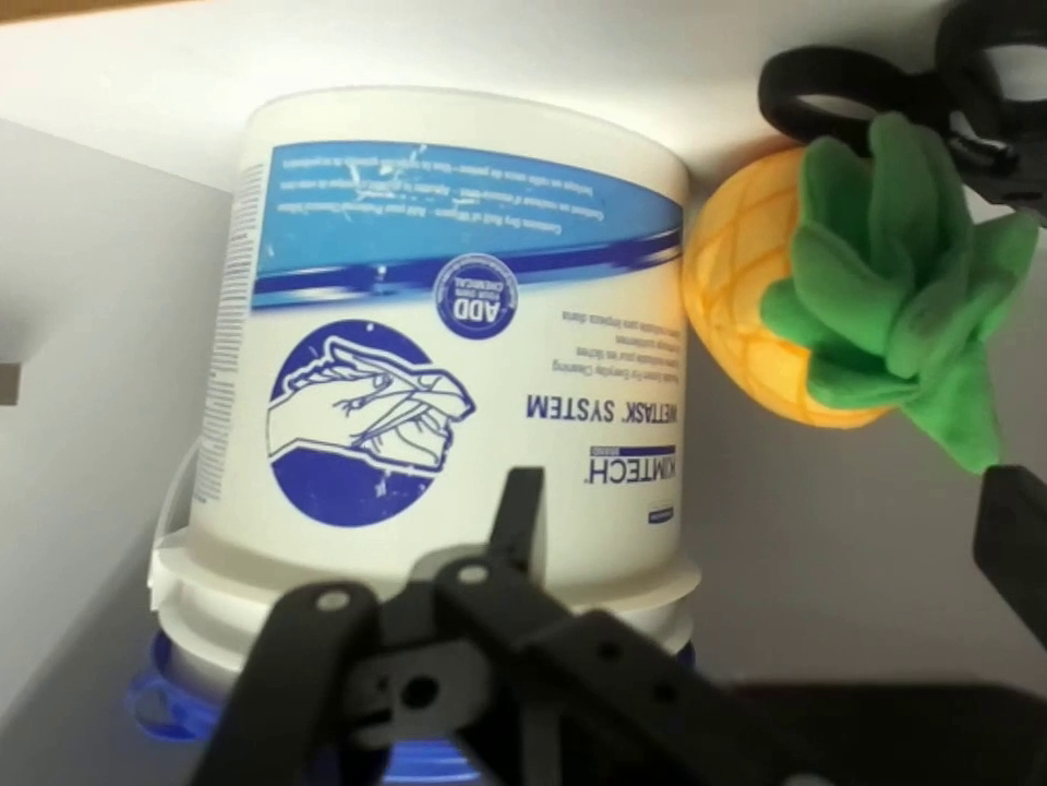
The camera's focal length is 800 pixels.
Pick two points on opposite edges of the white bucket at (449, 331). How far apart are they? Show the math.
True size ≈ 14.8 cm
Opposite edges: (209, 388), (683, 373)
Size in the image = √((683 − 209)² + (388 − 373)²) = 474 px
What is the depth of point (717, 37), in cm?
17.6
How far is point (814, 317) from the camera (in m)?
0.16
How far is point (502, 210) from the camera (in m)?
0.22
